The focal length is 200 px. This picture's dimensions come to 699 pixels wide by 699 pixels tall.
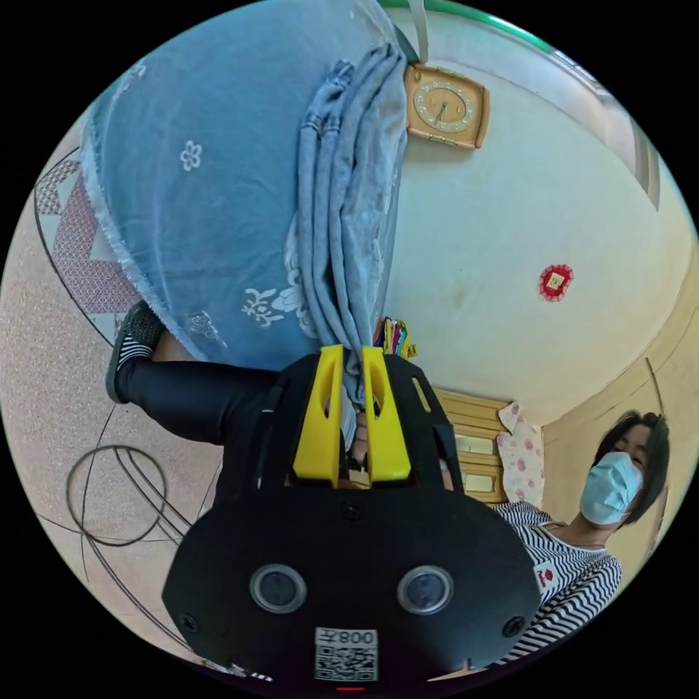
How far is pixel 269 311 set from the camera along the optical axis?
245 mm

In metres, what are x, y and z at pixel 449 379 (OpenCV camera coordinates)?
(1.192, 0.286, 2.338)

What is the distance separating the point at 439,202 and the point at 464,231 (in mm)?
262

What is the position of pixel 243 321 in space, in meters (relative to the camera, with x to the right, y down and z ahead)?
(-0.157, -0.050, 0.268)

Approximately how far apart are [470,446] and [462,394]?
0.696m

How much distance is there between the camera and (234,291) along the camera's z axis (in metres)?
0.227

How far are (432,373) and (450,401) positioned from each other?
0.466 m

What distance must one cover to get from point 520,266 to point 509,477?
92.58 inches

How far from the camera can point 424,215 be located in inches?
42.87

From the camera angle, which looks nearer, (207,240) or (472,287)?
(207,240)

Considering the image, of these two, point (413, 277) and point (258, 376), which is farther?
point (413, 277)

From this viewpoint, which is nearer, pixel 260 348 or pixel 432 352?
pixel 260 348

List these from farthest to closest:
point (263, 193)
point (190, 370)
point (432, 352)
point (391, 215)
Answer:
point (432, 352)
point (391, 215)
point (190, 370)
point (263, 193)

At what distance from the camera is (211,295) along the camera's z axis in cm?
23.9

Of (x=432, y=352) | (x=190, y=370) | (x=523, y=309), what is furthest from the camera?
(x=432, y=352)

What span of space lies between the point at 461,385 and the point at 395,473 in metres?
2.693

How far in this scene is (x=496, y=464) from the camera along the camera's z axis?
6.477ft

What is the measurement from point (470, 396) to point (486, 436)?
1.869 ft

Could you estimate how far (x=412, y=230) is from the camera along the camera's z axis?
3.909 ft

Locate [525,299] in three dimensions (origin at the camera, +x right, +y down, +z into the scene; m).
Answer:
(1.399, -0.458, 1.265)

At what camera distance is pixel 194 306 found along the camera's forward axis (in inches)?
10.51

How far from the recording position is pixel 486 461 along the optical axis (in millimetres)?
2023

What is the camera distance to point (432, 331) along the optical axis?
6.091 feet
